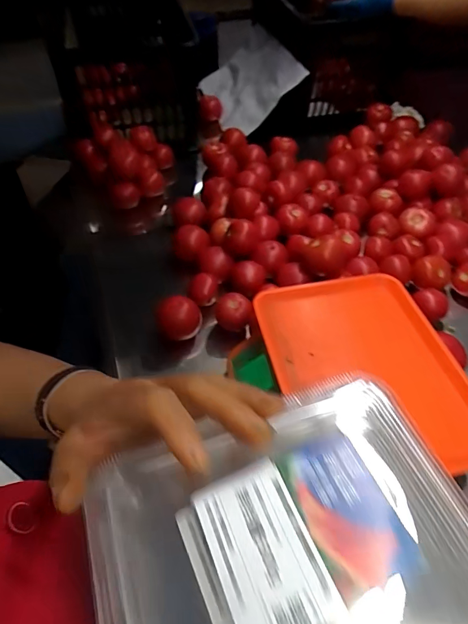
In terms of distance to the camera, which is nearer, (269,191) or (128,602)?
(128,602)

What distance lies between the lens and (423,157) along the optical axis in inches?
35.34

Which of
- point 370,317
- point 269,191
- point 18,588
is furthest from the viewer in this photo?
point 269,191

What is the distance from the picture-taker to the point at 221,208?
2.667 ft

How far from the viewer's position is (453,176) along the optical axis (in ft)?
2.588

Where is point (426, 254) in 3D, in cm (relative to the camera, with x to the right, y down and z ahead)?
(35.7, -10.6, 71.7)

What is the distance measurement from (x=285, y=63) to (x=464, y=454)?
1.056 m

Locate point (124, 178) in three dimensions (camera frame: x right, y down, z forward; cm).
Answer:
(-24.6, -29.9, 86.5)

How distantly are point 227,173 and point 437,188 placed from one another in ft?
1.482

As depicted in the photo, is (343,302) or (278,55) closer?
(343,302)

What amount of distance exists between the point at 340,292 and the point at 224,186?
0.407 meters

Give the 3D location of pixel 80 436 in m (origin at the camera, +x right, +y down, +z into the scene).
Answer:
(-0.086, 0.069, 0.216)

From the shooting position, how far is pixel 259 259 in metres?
0.713

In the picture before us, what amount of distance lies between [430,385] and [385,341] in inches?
3.02

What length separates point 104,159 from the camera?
0.901m

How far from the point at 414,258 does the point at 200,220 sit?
42.0cm

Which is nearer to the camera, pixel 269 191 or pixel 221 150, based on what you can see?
pixel 269 191

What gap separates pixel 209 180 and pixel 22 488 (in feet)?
2.439

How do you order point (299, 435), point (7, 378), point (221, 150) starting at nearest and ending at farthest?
point (299, 435)
point (7, 378)
point (221, 150)

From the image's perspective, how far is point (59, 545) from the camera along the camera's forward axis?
23.4cm

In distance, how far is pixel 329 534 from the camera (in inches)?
6.39

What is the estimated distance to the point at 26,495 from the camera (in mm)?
239

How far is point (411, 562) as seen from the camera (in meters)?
0.160
